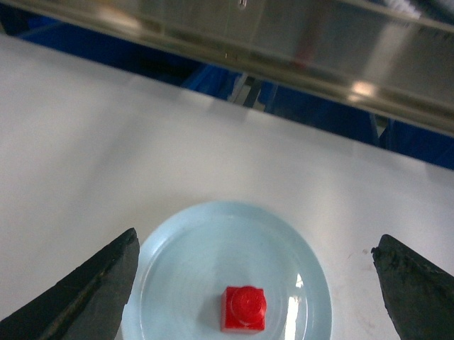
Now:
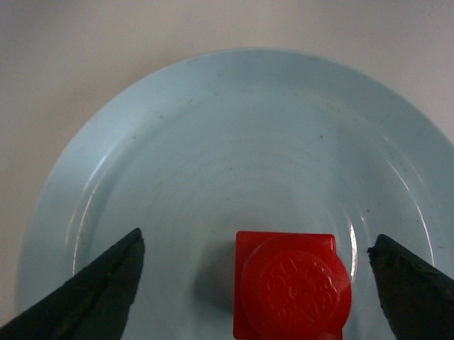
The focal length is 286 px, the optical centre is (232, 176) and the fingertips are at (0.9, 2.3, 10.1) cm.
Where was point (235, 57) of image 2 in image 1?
[223, 204]
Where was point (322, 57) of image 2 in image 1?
[263, 207]
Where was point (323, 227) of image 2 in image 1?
[260, 288]
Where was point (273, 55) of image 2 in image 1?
[241, 204]
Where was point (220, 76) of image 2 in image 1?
[215, 211]
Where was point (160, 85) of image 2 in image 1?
[185, 214]
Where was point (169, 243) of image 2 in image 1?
[187, 294]
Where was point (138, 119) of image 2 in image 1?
[173, 230]
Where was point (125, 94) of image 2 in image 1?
[170, 219]
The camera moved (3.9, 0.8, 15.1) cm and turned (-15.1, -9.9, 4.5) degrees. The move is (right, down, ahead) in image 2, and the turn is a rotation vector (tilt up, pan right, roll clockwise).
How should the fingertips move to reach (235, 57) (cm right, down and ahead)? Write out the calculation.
In image 1: (223, 204)
Lens distortion: small
With the camera's turn undone = (223, 204) rotated by (15.1, 9.9, -4.5) degrees = (272, 127)
Disparity in y = 127 - 57 = 70 px
Pixels from centre = 127 - 176 = -49 px
Depth = (focal length * move down - pixels from centre * move ahead) / disparity = (286 * 0.8 - (-49) * 15.1) / 70 = (228.8 - (-739.9)) / 70 = 968.7 / 70 = 13.8 cm
Right of the camera = (x - centre x) * depth / focal length = (235 - 232) * 13.8 / 286 = 0.1 cm
Down from the camera = (y - centre y) * depth / focal length = (57 - 176) * 13.8 / 286 = -5.7 cm
Offset = (right, down, depth) - fingertips = (0.1, -5.7, 13.8) - (0.9, 2.3, 10.1) = (-0.8, -8.0, 3.7) cm
Between the fingers? no
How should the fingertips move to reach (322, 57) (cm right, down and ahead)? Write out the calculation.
In image 1: (263, 207)
Lens distortion: small
With the camera's turn undone = (263, 207) rotated by (15.1, 9.9, -4.5) degrees = (315, 126)
Disparity in y = 126 - 57 = 69 px
Pixels from centre = 126 - 176 = -50 px
Depth = (focal length * move down - pixels from centre * move ahead) / disparity = (286 * 0.8 - (-50) * 15.1) / 69 = (228.8 - (-755)) / 69 = 983.8 / 69 = 14.3 cm
Right of the camera = (x - centre x) * depth / focal length = (322 - 232) * 14.3 / 286 = 4.5 cm
Down from the camera = (y - centre y) * depth / focal length = (57 - 176) * 14.3 / 286 = -6.0 cm
Offset = (right, down, depth) - fingertips = (4.5, -6.0, 14.3) - (0.9, 2.3, 10.1) = (3.6, -8.3, 4.2) cm
Between the fingers? no
